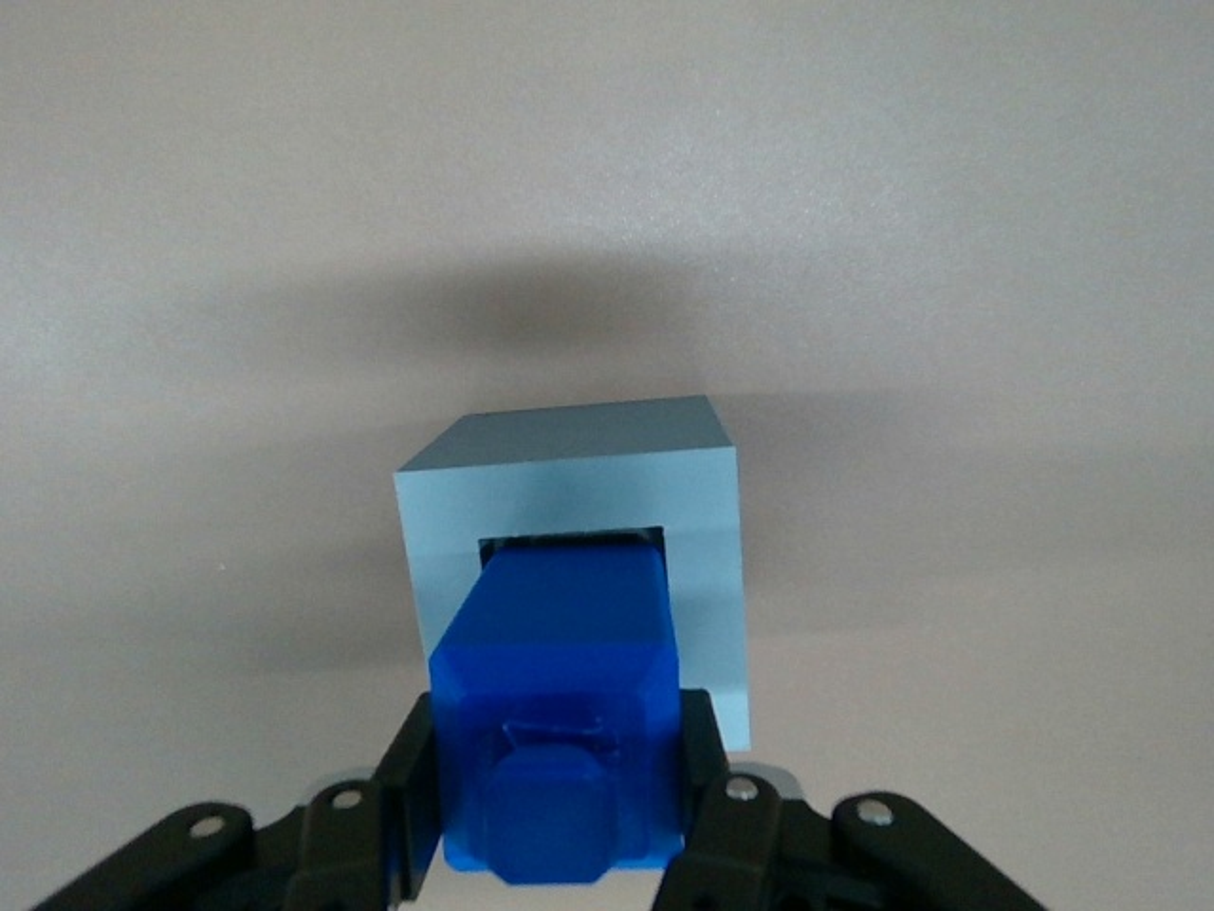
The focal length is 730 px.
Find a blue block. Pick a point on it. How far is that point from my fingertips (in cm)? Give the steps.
Where the fingertips would meet: at (569, 708), depth ≈ 15.5 cm
Blue block: at (554, 665), depth ≈ 13.6 cm
Ahead = object depth - fingertip depth = 13.6 - 15.5 = -1.9 cm
Right of the fingertips ≈ -0.2 cm
Down from the fingertips ≈ -1.4 cm
Straight-line distance = sqrt(ahead^2 + right^2 + down^2) = sqrt((-1.9)^2 + (-0.2)^2 + (-1.4)^2) = 2.4 cm
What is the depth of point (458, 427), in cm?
24.5
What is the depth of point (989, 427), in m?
0.262
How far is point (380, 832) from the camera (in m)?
0.103
